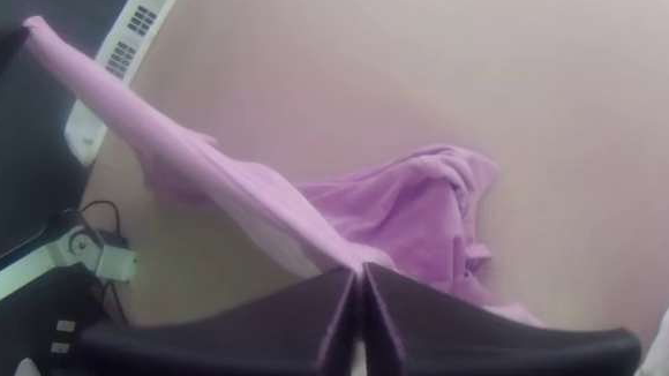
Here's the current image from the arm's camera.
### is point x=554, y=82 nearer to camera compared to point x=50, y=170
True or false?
True.

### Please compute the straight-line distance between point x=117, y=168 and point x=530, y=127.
Going straight from point x=117, y=168 to point x=530, y=127 covers 70 cm.

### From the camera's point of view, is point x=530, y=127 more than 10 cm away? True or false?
True.

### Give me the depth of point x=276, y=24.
The range from the camera to point x=276, y=24 is 54 cm.

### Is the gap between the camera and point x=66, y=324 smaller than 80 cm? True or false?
False.

